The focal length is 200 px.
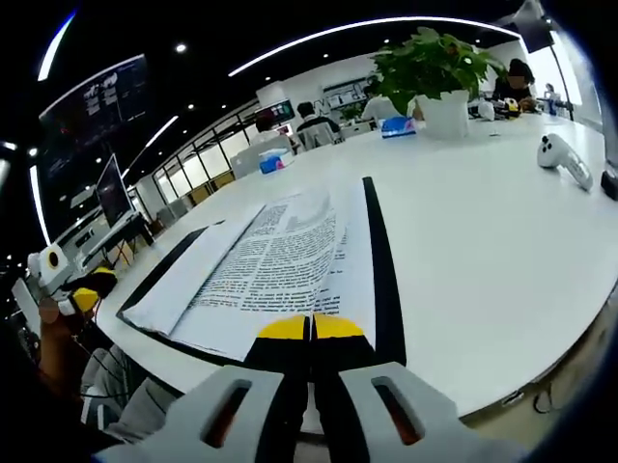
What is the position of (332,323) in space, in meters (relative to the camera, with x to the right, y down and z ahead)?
(0.011, 0.048, 0.093)

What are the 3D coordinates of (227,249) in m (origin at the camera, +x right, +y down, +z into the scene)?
(-0.116, 0.029, 0.267)

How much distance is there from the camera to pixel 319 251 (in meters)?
0.187

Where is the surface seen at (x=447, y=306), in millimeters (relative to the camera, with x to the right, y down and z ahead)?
(82, 47, 95)

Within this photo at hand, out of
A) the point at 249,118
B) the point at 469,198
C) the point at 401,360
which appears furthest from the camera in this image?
the point at 249,118

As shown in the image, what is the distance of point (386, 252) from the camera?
0.526 ft

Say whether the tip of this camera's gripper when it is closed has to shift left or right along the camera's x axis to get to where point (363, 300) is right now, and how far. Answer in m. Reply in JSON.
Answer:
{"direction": "right", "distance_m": 0.024}

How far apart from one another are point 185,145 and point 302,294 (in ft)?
21.674

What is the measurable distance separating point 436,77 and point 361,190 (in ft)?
1.134

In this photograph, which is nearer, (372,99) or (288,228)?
(288,228)

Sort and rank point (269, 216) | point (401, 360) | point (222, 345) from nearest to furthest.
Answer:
1. point (401, 360)
2. point (222, 345)
3. point (269, 216)

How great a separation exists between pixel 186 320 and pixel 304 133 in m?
2.316

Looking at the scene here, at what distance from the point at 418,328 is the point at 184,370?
178mm

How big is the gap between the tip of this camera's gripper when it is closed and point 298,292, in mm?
30

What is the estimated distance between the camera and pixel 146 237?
693 millimetres

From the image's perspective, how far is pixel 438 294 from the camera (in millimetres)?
104

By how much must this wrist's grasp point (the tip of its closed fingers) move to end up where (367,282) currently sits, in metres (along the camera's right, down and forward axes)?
(0.030, -0.016, 0.012)

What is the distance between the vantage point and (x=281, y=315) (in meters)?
0.135

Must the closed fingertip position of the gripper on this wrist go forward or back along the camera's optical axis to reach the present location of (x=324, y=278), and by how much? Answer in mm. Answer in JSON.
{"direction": "forward", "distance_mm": 26}

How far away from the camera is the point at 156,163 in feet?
15.717

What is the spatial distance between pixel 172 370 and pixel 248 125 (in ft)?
19.786

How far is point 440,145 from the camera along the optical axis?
0.376 metres

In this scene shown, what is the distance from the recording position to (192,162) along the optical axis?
203.13 inches

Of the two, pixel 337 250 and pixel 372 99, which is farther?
pixel 372 99

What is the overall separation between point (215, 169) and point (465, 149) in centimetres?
613.7

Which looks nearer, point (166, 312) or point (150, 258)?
point (166, 312)

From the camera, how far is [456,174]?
0.229 m
